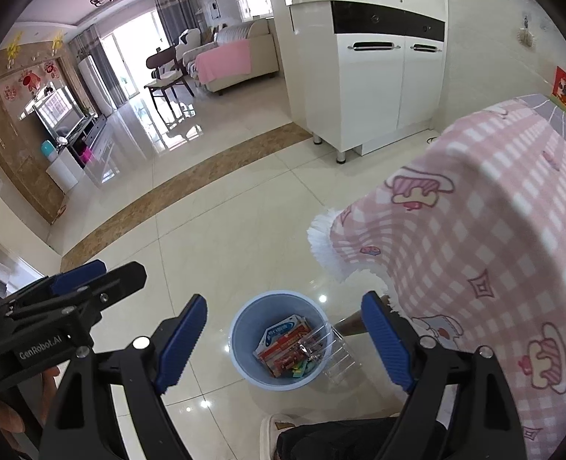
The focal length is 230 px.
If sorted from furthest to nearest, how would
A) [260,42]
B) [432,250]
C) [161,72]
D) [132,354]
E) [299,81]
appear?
[161,72] > [260,42] > [299,81] > [432,250] > [132,354]

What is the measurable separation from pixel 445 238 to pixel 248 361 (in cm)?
55.3

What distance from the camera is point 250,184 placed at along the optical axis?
1154 millimetres

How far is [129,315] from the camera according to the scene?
2.679 feet

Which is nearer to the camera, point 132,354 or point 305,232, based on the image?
point 132,354

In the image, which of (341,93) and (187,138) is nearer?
(341,93)

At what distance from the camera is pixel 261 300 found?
0.55 metres

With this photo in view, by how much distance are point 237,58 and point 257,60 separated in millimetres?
234

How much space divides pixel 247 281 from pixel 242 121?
4.307ft

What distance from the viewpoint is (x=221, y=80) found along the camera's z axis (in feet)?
6.47

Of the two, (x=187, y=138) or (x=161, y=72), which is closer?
(x=187, y=138)

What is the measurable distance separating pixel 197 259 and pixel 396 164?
43.76 inches

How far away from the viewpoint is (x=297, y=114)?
1.35 m

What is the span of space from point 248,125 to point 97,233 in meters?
1.35

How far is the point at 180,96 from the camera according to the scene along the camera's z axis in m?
2.52

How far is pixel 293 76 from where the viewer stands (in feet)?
3.59

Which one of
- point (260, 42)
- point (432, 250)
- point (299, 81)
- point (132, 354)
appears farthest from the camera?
point (260, 42)

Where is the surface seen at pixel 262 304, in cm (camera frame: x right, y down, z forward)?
(-5.2, 19.1, 56.3)

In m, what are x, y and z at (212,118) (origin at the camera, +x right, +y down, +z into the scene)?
(-0.619, -0.988, 1.784)

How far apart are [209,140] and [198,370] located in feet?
4.85

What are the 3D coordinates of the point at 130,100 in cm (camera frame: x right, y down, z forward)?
(-333.7, -286.2, 355.9)

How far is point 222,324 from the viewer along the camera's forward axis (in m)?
0.76

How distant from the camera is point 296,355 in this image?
1.933ft
